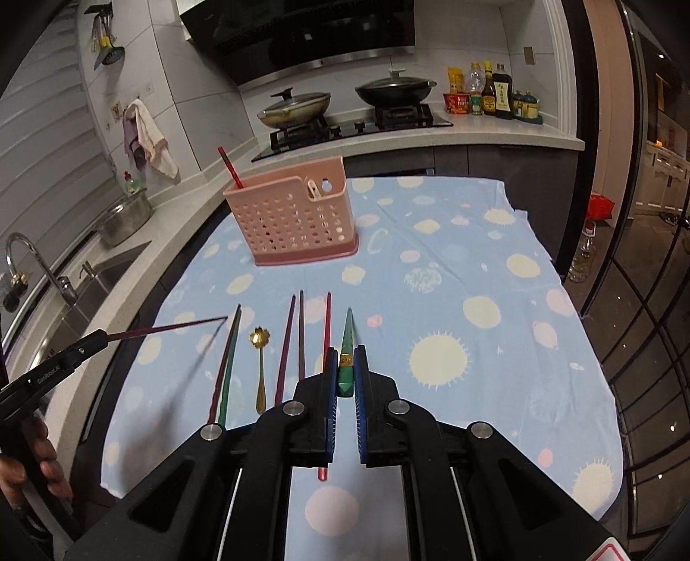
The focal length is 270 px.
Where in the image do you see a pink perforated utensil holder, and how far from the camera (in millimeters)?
(293, 216), 380 millimeters

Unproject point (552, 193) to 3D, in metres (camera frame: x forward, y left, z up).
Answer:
(0.779, -0.821, 0.385)

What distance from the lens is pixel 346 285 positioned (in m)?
0.374

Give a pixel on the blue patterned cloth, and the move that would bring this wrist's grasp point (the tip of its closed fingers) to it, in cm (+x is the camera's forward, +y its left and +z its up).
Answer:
(475, 345), offset (13.4, -13.9, -2.4)

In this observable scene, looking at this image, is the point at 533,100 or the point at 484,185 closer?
the point at 484,185

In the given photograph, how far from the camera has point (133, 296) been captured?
1.346 feet

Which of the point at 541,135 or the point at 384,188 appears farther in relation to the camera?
the point at 541,135

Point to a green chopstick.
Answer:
(346,358)

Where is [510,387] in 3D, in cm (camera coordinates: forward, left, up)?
(21.8, -16.4, -9.7)

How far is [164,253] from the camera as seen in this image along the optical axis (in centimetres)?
51.0

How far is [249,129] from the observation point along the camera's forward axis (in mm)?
1189

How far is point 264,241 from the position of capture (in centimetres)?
42.0

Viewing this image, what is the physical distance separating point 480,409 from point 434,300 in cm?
14.9

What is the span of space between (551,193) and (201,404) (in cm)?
123.3

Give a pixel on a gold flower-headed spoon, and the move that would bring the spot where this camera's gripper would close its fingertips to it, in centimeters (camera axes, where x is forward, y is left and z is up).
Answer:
[260,367], offset (17.2, 10.5, -5.6)

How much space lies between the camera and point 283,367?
29.5cm

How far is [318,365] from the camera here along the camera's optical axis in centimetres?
28.9

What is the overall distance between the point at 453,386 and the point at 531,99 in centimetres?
125.4

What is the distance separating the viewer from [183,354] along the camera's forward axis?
0.339m

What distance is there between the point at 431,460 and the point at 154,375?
1.401ft

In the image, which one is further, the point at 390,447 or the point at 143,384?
the point at 143,384
